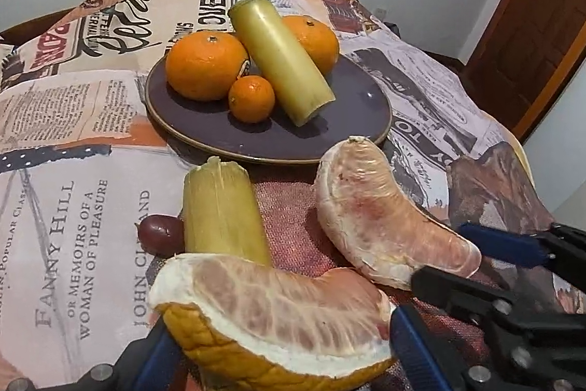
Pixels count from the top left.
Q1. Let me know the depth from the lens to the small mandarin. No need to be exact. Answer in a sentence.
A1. The small mandarin lies at roughly 20 centimeters from the camera.

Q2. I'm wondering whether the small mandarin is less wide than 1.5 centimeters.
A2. No.

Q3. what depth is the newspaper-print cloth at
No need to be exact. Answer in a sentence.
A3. The image puts the newspaper-print cloth at a depth of 14 centimeters.

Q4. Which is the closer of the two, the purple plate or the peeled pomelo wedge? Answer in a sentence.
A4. Of the purple plate and the peeled pomelo wedge, the one in front from the camera's view is the peeled pomelo wedge.

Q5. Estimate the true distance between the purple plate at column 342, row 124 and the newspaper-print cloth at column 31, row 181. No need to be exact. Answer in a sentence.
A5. Measured in 3D, the distance from the purple plate to the newspaper-print cloth is 22 centimeters.

